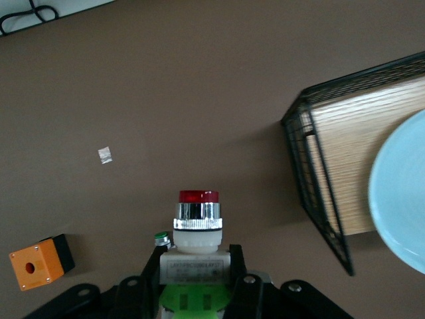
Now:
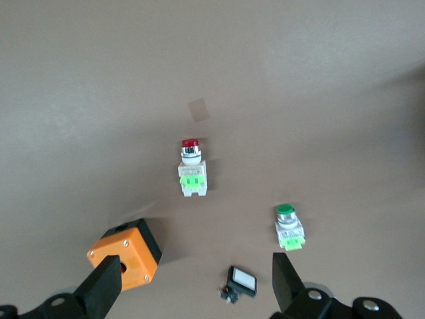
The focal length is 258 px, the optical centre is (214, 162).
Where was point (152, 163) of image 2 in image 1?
[73, 191]
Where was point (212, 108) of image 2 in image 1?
[114, 153]
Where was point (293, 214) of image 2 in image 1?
[165, 238]
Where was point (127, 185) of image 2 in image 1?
[55, 207]
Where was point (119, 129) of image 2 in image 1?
[53, 164]
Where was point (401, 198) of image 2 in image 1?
[257, 235]
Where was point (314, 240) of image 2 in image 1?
hidden
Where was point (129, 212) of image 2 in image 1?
[55, 228]
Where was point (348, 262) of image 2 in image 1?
hidden
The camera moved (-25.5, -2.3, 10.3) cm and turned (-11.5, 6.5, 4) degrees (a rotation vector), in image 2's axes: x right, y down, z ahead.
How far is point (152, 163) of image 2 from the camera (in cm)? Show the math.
In image 1: (73, 191)
Lens distortion: small
With the camera's turn undone = (73, 191) rotated by (11.5, -6.5, -4) degrees = (34, 151)
Parallax in x = 34 − 152 = -118 px
Pixels from centre = 34 − 214 = -180 px
Depth = (focal length × move right − pixels from centre × move ahead) ÷ parallax = (258 × (-25.5) − (-180) × 10.3) ÷ (-118) = (-6579 − (-1854)) ÷ (-118) = -4725 ÷ (-118) = 40.0 cm
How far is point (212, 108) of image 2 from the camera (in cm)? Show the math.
In image 1: (114, 153)
Lens distortion: small
With the camera's turn undone = (114, 153) rotated by (11.5, -6.5, -4) degrees = (73, 107)
Parallax in x = 73 − 212 = -139 px
Pixels from centre = 73 − 214 = -141 px
Depth = (focal length × move right − pixels from centre × move ahead) ÷ parallax = (258 × (-25.5) − (-141) × 10.3) ÷ (-139) = (-6579 − (-1452.3)) ÷ (-139) = -5126.7 ÷ (-139) = 36.9 cm
